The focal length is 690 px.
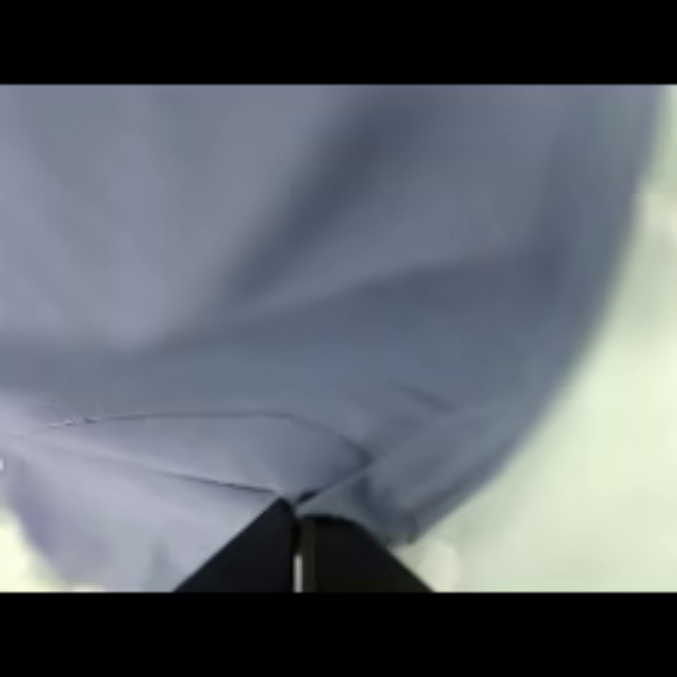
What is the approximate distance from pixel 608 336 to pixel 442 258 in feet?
0.143

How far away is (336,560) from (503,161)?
0.097 metres

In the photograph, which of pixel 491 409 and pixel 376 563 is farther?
pixel 491 409

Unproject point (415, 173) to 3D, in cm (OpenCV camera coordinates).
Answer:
(3.0, -5.0, 17.0)

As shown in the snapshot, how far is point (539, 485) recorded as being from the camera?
7.27 inches

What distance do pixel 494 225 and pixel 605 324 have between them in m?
0.035

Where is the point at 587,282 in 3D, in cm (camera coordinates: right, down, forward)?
(6.8, -2.2, 16.2)

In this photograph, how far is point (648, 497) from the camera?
0.562 feet

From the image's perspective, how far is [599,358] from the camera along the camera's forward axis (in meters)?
0.165

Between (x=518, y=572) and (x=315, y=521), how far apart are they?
7.2 cm

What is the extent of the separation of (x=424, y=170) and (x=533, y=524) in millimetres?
100

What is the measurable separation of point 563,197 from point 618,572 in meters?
0.101

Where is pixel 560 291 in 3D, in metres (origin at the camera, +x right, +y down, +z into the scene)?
(0.064, -0.020, 0.166)

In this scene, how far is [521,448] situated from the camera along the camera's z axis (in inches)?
7.32

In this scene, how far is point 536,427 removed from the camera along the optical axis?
0.181 metres

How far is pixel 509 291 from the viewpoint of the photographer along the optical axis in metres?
0.172

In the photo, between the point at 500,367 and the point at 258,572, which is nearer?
the point at 258,572

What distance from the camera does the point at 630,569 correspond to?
0.602 feet

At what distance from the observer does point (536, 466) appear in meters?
0.185

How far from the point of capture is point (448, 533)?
8.28 inches
